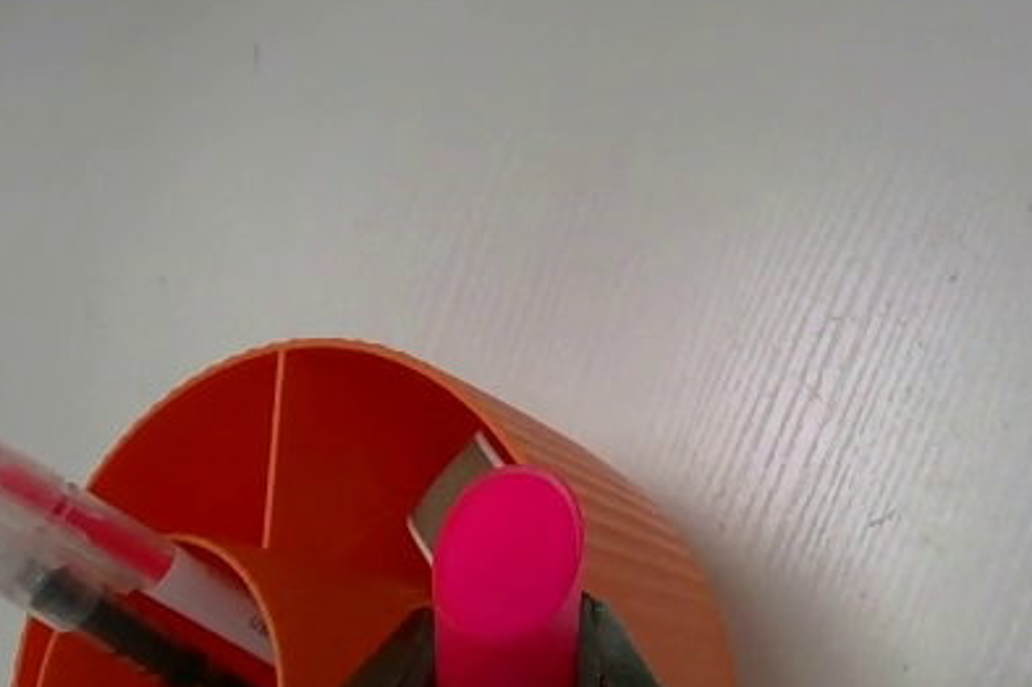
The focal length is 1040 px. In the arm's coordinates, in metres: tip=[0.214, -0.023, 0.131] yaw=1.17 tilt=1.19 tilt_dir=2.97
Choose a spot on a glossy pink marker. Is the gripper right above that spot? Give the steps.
Glossy pink marker: at (509, 544)
Where the gripper would land: (775, 677)
Offset right in the image ≈ 0.015 m, after correcting for the viewing angle (in raw pixels, the point is left of the landing spot)
Offset up in the image ≈ 0.006 m
Image right, in the arm's axes = (cos(yaw), sin(yaw)) = (cos(1.17), sin(1.17)) = (0.390, 0.921)
Image up, in the arm's axes = (-sin(yaw), cos(yaw)) = (-0.921, 0.390)
Move = offset right × image right + offset up × image up = 0.015 × (0.390, 0.921) + 0.006 × (-0.921, 0.390) = (0.000, 0.016) m
Target = tip + move = (0.214, -0.023) + (0.000, 0.016) = (0.214, -0.007) m
Length of the move = √(0.000² + 0.016²) = 0.016 m
Lined up (within 0.02 m)? 0.016 < 0.02, so yes
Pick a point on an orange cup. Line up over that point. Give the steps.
Orange cup: at (289, 460)
Where the gripper would land: (775, 677)
Offset right in the image ≈ -0.071 m
Offset up in the image ≈ 0.042 m
Image right, in the arm's axes = (cos(yaw), sin(yaw)) = (cos(1.17), sin(1.17)) = (0.390, 0.921)
Image up, in the arm's axes = (-sin(yaw), cos(yaw)) = (-0.921, 0.390)
Move = offset right × image right + offset up × image up = -0.071 × (0.390, 0.921) + 0.042 × (-0.921, 0.390) = (-0.066, -0.049) m
Target = tip + move = (0.214, -0.023) + (-0.066, -0.049) = (0.148, -0.072) m
Length of the move = √((-0.066)² + (-0.049)²) = 0.082 m
Lined up before moving (within 0.02 m)? 0.082 ≥ 0.02, so no
